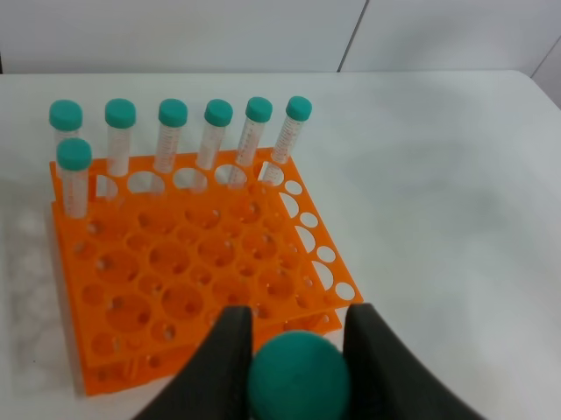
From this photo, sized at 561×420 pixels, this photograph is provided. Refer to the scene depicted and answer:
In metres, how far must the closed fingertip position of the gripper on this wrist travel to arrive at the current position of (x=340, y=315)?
0.35

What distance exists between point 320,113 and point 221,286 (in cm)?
32.4

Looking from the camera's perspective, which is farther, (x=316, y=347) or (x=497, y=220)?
(x=497, y=220)

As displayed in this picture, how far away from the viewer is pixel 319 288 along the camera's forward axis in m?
0.42

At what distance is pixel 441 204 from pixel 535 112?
0.32 metres

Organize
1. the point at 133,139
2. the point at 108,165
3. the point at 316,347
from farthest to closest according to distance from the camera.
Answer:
the point at 133,139
the point at 108,165
the point at 316,347

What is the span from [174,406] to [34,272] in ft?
1.21

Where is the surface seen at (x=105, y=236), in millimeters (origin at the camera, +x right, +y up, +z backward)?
(-128, -17, -385)

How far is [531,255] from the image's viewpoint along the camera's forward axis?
59.9cm

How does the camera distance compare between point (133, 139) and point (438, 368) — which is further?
point (133, 139)

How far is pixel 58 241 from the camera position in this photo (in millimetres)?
427

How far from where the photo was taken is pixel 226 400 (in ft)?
0.28

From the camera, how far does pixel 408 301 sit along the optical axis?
50.2 cm

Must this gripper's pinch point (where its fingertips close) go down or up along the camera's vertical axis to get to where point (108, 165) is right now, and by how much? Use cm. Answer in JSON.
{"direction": "up", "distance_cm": 6.6}

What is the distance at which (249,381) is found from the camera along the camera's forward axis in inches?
4.21

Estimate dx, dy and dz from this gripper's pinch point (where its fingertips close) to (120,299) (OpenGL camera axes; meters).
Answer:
(-0.112, -0.027, -0.230)

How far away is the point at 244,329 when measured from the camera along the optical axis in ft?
0.35

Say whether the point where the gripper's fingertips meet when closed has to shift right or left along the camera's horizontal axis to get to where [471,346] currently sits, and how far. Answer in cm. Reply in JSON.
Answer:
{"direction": "right", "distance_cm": 16.8}

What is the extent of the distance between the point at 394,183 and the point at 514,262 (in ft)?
0.51

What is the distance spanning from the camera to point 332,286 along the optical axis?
418 mm

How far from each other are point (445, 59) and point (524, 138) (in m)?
0.16

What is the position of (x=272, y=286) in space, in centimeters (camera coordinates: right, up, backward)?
(-1.0, -5.9, -42.3)

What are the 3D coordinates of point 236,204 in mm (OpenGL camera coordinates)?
(-42, 8, -464)

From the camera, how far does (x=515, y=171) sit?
69.5 centimetres

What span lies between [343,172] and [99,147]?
0.25 metres

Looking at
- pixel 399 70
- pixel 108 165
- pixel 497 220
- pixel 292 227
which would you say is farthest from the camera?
pixel 399 70

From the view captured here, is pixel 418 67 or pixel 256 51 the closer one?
pixel 256 51
